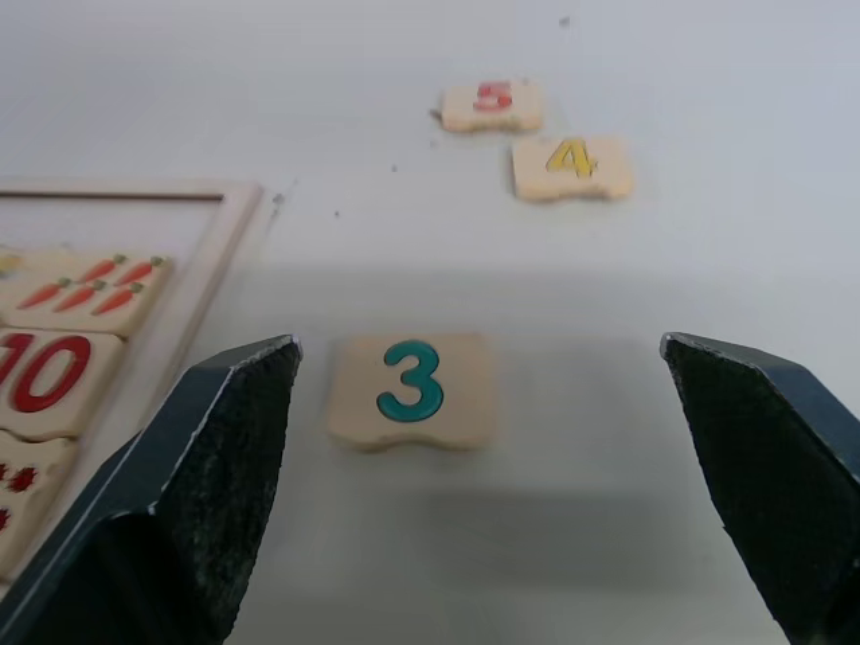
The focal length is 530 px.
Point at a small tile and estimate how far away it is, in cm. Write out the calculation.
Pixel: (405, 389)
Edges: (330, 393), (493, 391)
Size in pixels = √((493 − 330)² + (393 − 391)²) = 163 px
Real size ≈ 3.7 cm
Depth = focal length × real size / size in pixels = 530 × 3.7 / 163 = 12.0 cm
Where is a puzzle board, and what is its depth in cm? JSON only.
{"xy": [190, 222], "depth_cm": 16.2}
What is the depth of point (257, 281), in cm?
14.6
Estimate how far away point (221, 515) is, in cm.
6.6
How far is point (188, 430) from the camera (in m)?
0.063
